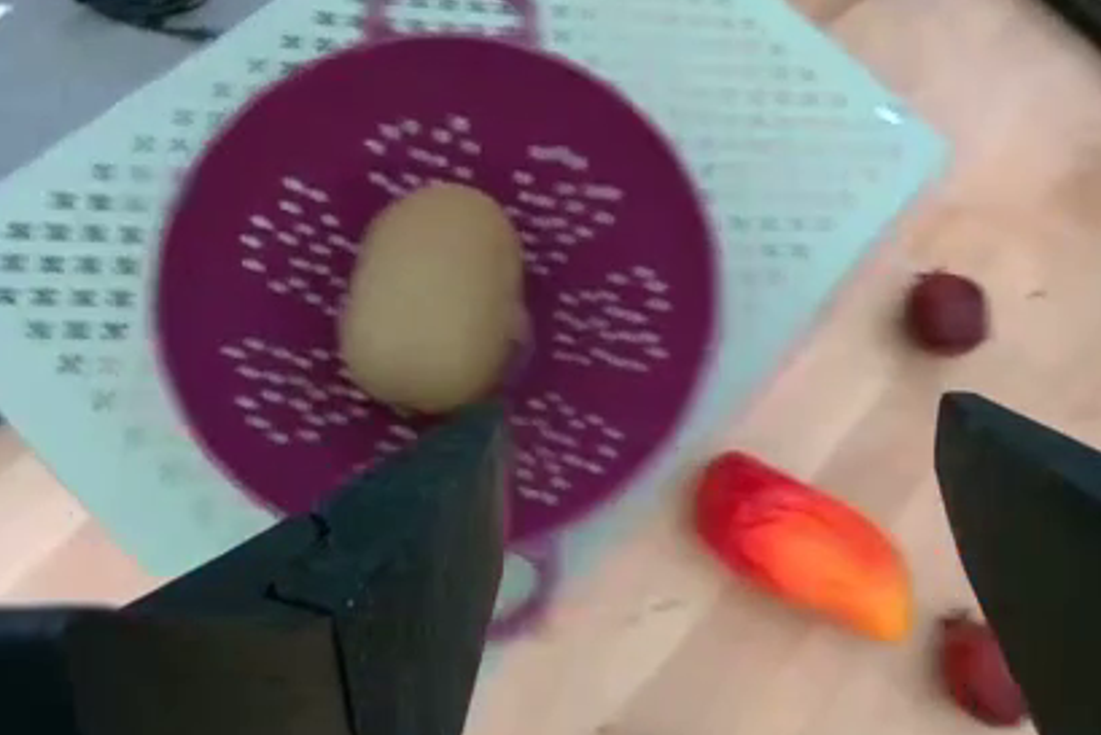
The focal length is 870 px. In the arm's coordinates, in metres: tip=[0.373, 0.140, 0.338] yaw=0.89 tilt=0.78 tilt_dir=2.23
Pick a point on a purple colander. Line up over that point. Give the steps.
Purple colander: pixel (445, 265)
Spot straight below the gripper: (573, 535)
Error right in the image ≈ -0.038 m
Error up in the image ≈ 0.075 m
Image right, in the arm's axes = (cos(yaw), sin(yaw)) = (cos(0.89), sin(0.89)) = (0.629, 0.777)
Image up, in the arm's axes = (-sin(yaw), cos(yaw)) = (-0.777, 0.629)
Move = error right × image right + error up × image up = -0.038 × (0.629, 0.777) + 0.075 × (-0.777, 0.629) = (-0.082, 0.018) m
New position = tip + move = (0.373, 0.140) + (-0.082, 0.018) = (0.291, 0.158) m
Distance to move = √((-0.082)² + 0.018²) = 0.084 m
Lined up before moving (within 0.02 m)? 0.084 ≥ 0.02, so no
